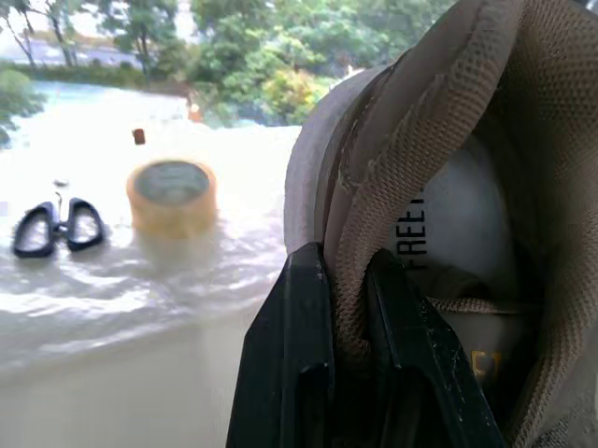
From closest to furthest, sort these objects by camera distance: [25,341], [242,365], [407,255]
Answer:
[242,365] < [407,255] < [25,341]

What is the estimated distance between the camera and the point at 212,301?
0.33 metres

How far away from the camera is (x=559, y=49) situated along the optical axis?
7.2 cm

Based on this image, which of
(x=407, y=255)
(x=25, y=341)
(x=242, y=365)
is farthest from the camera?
(x=25, y=341)

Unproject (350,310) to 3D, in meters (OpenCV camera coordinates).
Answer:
(0.010, 0.017, 0.071)

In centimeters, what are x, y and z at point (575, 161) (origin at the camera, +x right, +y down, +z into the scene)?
(6.2, -1.4, 8.2)

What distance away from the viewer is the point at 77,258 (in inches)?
13.79

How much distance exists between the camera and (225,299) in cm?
33.2

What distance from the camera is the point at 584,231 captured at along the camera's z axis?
0.08m

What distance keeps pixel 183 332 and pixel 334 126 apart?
0.25 meters

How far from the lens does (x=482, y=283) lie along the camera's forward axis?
10.7 cm

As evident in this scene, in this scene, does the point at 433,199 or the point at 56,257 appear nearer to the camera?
the point at 433,199

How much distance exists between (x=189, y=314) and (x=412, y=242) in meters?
0.25

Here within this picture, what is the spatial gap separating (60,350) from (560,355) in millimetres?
319

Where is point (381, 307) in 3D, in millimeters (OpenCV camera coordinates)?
(14, 15, 65)

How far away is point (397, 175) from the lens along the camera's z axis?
65 millimetres

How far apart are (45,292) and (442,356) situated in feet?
1.14

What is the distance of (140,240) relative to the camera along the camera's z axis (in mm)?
370

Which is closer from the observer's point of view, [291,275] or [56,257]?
[291,275]

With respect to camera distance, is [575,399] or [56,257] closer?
[575,399]

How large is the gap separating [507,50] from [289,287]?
57mm

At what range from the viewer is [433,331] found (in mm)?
63
